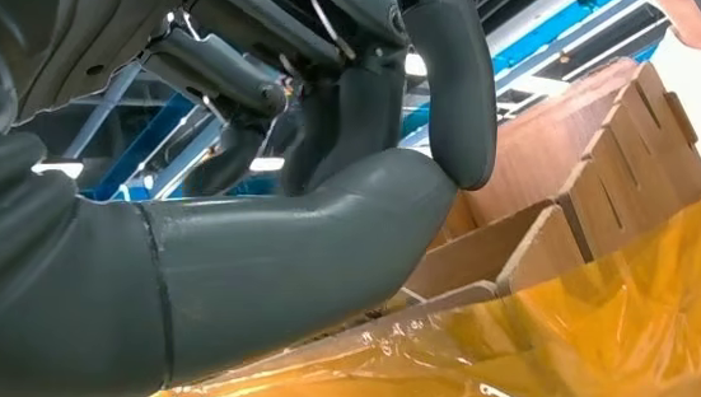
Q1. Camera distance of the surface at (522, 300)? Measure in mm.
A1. 107 millimeters

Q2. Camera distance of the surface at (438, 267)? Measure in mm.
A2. 162 millimeters

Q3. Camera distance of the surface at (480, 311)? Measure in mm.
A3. 112 millimeters

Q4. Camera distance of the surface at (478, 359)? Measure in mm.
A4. 116 millimeters

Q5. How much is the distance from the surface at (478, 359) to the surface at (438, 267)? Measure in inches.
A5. 2 inches

